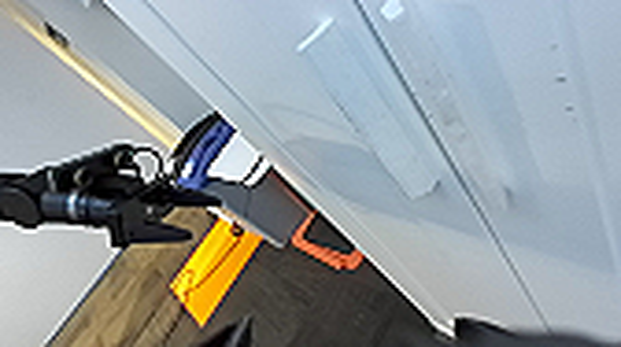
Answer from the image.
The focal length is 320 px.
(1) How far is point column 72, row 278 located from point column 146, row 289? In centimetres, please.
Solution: 63.6
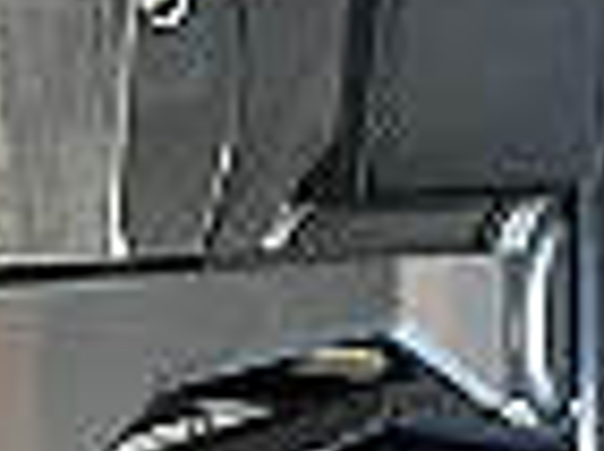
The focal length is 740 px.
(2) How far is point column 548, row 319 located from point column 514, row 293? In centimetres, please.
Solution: 2.9
